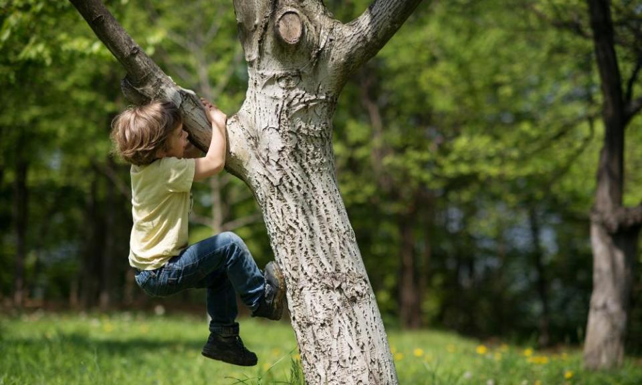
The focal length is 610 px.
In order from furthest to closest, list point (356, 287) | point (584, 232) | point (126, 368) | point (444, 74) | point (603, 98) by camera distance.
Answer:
point (584, 232) > point (444, 74) > point (603, 98) > point (126, 368) > point (356, 287)

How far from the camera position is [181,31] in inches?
607

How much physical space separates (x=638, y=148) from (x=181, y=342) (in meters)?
10.8

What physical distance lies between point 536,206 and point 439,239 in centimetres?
365

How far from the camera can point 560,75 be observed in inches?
491

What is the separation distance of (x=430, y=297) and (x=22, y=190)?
13.4m

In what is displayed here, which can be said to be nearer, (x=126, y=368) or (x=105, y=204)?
(x=126, y=368)

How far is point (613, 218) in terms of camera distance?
7.11 meters

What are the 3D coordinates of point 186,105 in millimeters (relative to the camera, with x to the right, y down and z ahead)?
(-725, -466, 3271)

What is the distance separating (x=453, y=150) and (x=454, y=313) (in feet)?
31.6

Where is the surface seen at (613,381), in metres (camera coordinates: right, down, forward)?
(2.74, 1.77, 5.70)

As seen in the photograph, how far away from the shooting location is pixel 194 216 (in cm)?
1372

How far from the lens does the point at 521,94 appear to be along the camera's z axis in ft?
50.7

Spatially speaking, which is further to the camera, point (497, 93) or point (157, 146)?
point (497, 93)

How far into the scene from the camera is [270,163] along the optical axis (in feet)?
10.4

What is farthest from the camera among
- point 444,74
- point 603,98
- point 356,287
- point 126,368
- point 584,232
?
point 584,232

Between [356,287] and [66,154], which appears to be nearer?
[356,287]

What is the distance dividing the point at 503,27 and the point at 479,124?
4090 mm

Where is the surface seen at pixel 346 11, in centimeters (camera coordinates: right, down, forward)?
(62, -438, 1467)

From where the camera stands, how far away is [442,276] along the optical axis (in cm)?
2155

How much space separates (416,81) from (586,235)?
8.48 metres

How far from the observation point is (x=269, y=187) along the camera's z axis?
10.4 feet

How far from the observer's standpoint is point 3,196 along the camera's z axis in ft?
69.7
